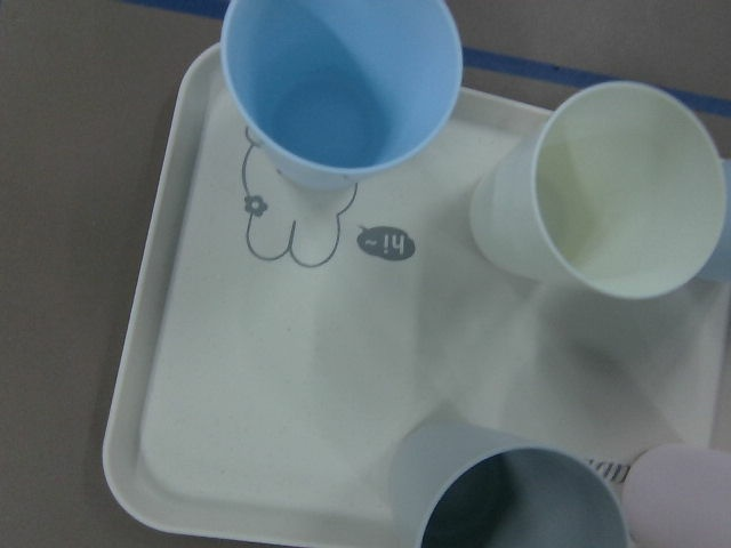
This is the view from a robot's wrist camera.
Out of the spot at pixel (161, 509) and the spot at pixel (452, 49), which is closer in? The spot at pixel (452, 49), it seems.
what depth is the spot at pixel (661, 255) at
[millimetres] It's 202 millimetres away.
Estimate how far the spot at pixel (161, 509) lies from the spot at pixel (67, 163) in the physical scene. [millimetres] Somewhere around 154 millimetres.
At what distance from the camera does the spot at pixel (111, 299) appear? [millimetres] Its depth is about 231 millimetres.
Depth ordering question: the spot at pixel (67, 163) in front of the spot at pixel (564, 422) relative to the camera? Return a boolean. True
Depth to the spot at pixel (395, 466), please. [millimetres] Roughly 238 millimetres from the viewpoint.
